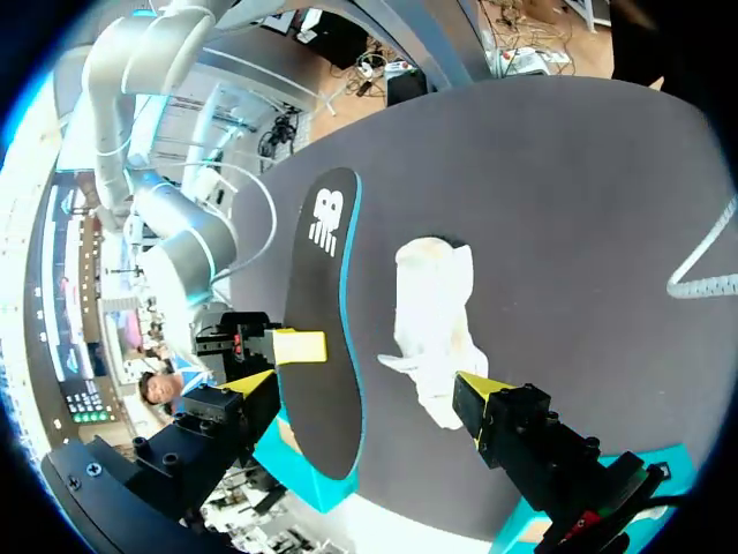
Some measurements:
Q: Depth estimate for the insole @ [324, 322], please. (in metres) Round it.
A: 0.17 metres
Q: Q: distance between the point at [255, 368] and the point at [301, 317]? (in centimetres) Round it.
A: 10 centimetres
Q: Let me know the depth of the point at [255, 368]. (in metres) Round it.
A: 0.23 metres
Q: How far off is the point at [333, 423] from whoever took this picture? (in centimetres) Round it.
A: 16 centimetres
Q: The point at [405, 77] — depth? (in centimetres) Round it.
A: 81 centimetres
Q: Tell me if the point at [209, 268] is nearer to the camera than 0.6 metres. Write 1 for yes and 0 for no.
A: 1
